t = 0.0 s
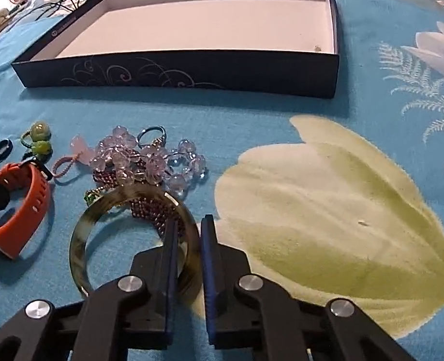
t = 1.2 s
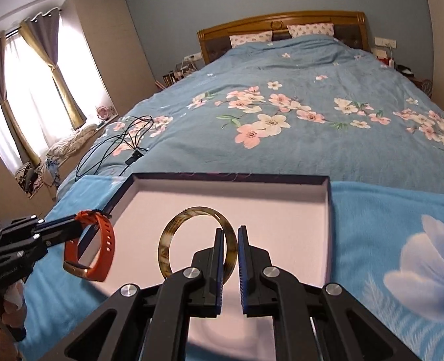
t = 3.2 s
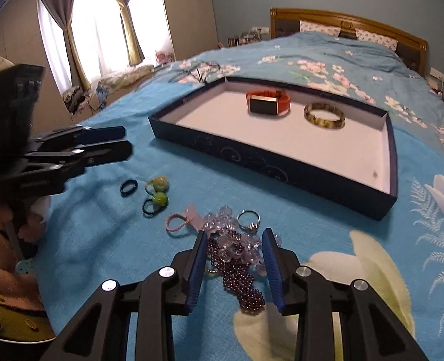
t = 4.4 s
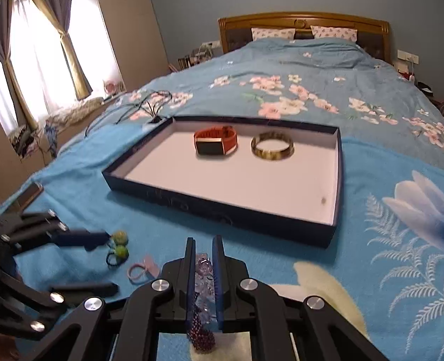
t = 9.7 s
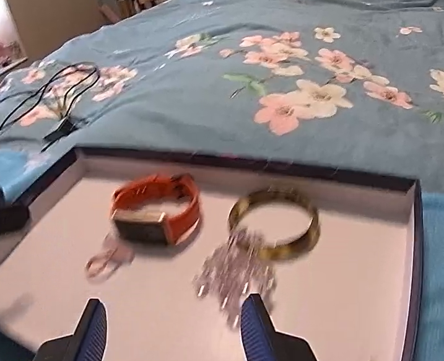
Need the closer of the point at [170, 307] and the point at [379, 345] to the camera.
The point at [379, 345].

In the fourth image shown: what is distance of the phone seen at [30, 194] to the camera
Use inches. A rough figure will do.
13 inches.

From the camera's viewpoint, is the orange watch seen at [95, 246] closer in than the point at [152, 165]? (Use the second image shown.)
Yes.

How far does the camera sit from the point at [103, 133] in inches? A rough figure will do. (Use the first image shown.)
7 inches.

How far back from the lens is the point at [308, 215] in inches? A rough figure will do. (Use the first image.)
5 inches.

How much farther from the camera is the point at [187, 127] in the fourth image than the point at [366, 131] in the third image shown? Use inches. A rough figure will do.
7 inches.

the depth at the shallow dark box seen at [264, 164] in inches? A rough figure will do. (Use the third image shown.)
7 inches.

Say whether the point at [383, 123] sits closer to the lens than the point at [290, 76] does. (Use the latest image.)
Yes.

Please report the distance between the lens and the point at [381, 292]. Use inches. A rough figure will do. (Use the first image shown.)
4 inches.

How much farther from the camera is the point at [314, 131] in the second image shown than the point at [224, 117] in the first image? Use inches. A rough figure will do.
10 inches.

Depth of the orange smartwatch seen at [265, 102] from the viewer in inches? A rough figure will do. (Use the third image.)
10 inches.

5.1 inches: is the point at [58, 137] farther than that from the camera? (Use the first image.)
Yes.

